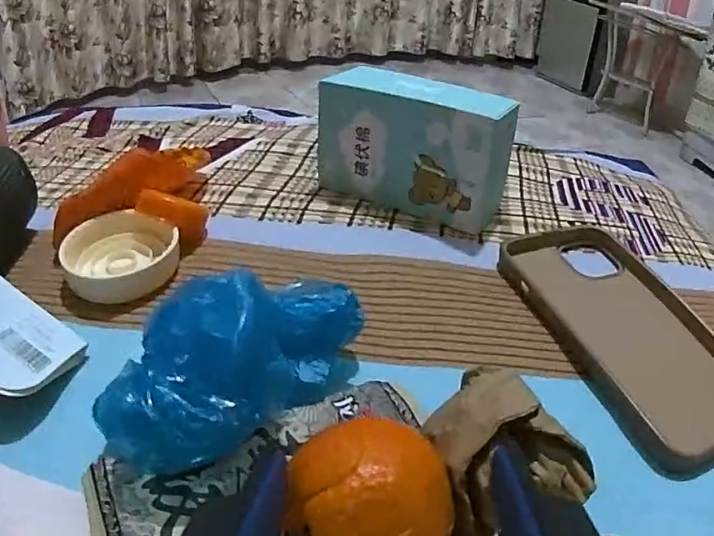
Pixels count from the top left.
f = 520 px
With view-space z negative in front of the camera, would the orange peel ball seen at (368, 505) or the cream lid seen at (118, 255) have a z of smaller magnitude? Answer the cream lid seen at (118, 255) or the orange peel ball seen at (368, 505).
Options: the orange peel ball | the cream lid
the orange peel ball
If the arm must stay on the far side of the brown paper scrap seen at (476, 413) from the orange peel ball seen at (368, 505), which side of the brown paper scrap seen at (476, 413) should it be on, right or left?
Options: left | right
right
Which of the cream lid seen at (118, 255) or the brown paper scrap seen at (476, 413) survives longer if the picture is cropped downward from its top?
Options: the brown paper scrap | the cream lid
the brown paper scrap
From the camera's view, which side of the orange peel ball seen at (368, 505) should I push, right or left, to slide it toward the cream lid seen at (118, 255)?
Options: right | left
right
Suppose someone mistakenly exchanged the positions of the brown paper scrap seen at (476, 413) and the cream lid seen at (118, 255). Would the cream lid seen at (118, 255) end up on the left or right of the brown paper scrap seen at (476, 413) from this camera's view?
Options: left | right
right
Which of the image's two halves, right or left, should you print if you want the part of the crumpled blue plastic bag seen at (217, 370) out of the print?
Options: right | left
right
